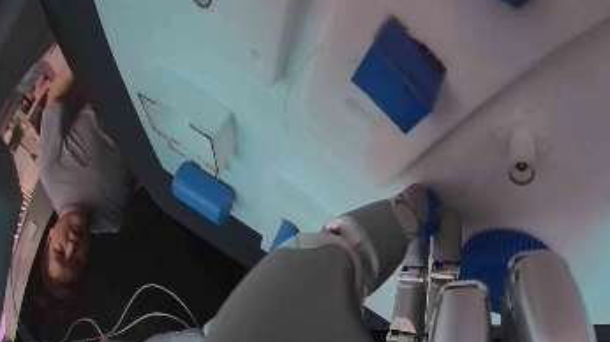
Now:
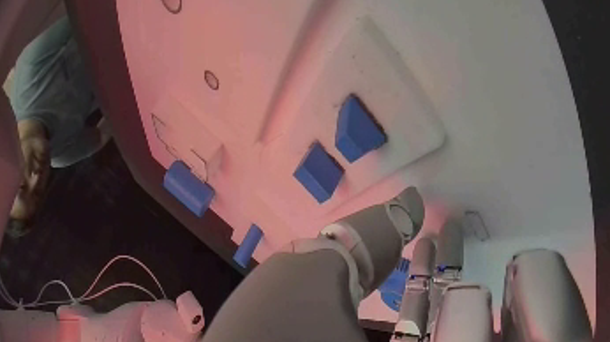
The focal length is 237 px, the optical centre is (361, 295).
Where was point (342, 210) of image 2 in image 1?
[423, 167]
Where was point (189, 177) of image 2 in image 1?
[200, 177]
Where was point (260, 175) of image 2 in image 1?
[287, 143]
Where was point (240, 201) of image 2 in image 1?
[265, 195]
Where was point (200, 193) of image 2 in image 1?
[214, 195]
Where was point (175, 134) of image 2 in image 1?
[168, 113]
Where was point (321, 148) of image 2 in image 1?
[400, 35]
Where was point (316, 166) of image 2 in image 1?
[397, 59]
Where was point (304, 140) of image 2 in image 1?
[362, 34]
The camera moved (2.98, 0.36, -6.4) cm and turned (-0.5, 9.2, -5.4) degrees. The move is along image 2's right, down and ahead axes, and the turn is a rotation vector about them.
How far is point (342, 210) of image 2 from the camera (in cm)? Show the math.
In image 1: (423, 167)
Lens distortion: too large to triangulate
Depth by eye ≈ 16.8 cm
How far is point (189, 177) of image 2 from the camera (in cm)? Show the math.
In image 1: (200, 177)
Lens distortion: too large to triangulate
Depth by eye ≈ 22.4 cm
